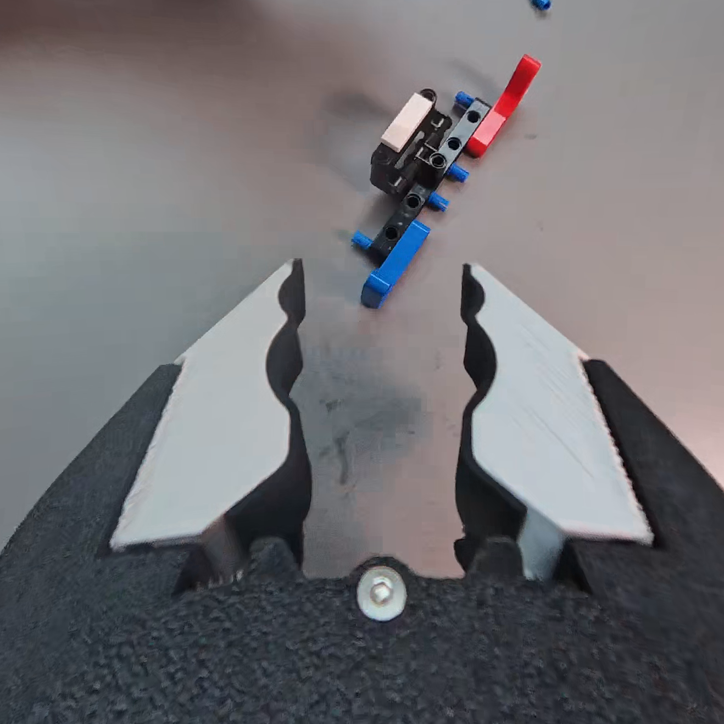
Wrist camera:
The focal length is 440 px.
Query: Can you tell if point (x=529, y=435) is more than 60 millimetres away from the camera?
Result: yep
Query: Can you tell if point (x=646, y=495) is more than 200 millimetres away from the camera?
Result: nope
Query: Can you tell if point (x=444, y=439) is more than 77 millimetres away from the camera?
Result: yep
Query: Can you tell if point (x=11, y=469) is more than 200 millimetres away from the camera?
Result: nope
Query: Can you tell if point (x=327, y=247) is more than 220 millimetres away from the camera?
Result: nope
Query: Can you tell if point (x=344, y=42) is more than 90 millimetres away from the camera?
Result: yep
